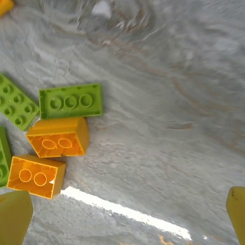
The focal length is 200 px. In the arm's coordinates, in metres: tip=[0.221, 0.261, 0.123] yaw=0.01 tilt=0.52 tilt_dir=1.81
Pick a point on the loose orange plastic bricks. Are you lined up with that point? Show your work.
Loose orange plastic bricks: pixel (57, 138)
Where the gripper would land: (143, 164)
Error right in the picture ≈ -0.077 m
Error up in the picture ≈ 0.028 m
Picture right, in the arm's axes = (cos(yaw), sin(yaw)) = (cos(0.01), sin(0.01)) = (1.000, 0.010)
Picture up, in the arm's axes = (-sin(yaw), cos(yaw)) = (-0.010, 1.000)
Move = error right · picture right + error up · picture up = -0.077 · (1.000, 0.010) + 0.028 · (-0.010, 1.000) = (-0.077, 0.027) m
Target = tip + move = (0.221, 0.261) + (-0.077, 0.027) = (0.144, 0.288) m
Distance to move = √((-0.077)² + 0.027²) = 0.082 m
Lined up (within 0.02 m)? 0.082 ≥ 0.02, so no
